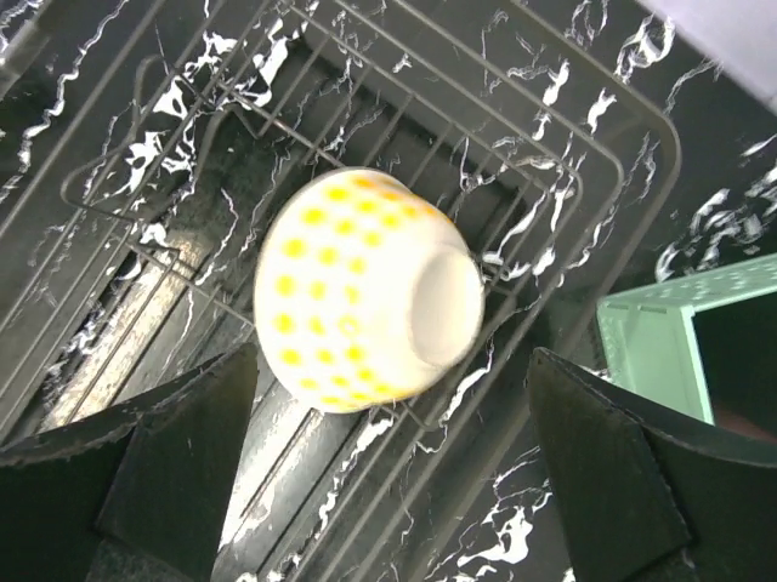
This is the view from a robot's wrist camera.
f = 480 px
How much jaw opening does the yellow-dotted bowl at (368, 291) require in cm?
Around 10.3 cm
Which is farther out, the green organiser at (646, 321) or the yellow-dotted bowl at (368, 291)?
The green organiser
